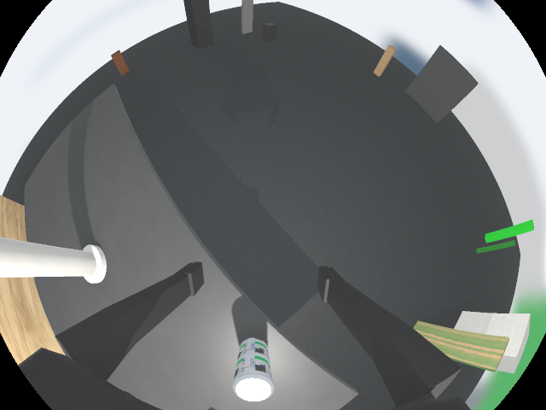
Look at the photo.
Question: camera to the spot at pixel <105, 140> distance pls
I need it in metres.
Answer: 0.4

Question: Where along the depth axis is the spot at pixel <267, 152>, counting from the camera in metres?
Answer: 1.3

Question: hey which is further back, the spot at pixel <307, 257> or the can @ <253, 371>
Answer: spot at pixel <307, 257>

Question: From the camera's point of view, is the spot at pixel <296, 155> or the spot at pixel <261, 58> farther away?
Answer: spot at pixel <261, 58>

Question: What's the distance from my viewpoint to the spot at pixel <349, 215> in metres?
Answer: 1.3

Question: Along the viewing direction, how far away is the spot at pixel <297, 83> in metres?
Answer: 1.6

